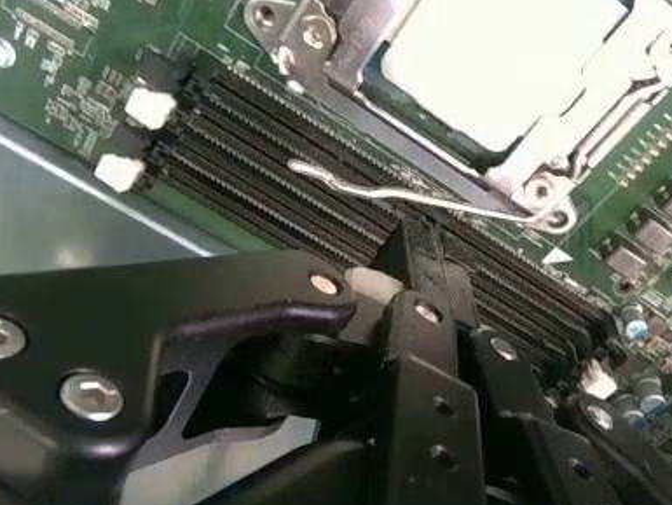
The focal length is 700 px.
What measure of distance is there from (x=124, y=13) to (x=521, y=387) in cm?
13.0

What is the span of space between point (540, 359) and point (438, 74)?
0.10 meters

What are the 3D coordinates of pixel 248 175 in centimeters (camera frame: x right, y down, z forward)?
(-2.3, -2.0, 19.1)

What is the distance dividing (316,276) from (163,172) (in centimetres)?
9.1

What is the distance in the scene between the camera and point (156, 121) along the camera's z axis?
170mm

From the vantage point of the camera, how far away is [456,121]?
17.1 cm

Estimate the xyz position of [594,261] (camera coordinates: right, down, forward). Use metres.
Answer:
(0.075, 0.003, 0.197)

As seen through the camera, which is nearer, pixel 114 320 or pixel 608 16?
pixel 114 320

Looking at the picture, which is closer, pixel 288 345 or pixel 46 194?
pixel 288 345

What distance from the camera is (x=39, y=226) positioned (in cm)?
18.1

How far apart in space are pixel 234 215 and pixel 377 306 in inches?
3.42

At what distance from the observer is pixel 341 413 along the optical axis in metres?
0.11

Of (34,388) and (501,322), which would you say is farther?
(501,322)

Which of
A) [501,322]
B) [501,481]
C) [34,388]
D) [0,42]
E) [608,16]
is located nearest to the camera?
[34,388]

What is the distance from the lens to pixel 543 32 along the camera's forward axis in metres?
0.16

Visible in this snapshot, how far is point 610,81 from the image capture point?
16.4cm

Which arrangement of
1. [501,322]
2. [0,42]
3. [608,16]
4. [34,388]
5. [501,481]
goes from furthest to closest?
1. [501,322]
2. [0,42]
3. [608,16]
4. [501,481]
5. [34,388]

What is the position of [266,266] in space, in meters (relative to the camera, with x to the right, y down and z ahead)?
(-0.011, 0.002, 0.107)

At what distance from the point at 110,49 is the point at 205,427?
0.380 feet

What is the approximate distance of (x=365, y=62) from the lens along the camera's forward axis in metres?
0.17

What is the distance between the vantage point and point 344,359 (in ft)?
0.36

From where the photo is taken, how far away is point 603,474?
92 millimetres

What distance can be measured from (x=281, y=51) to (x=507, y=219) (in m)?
0.07
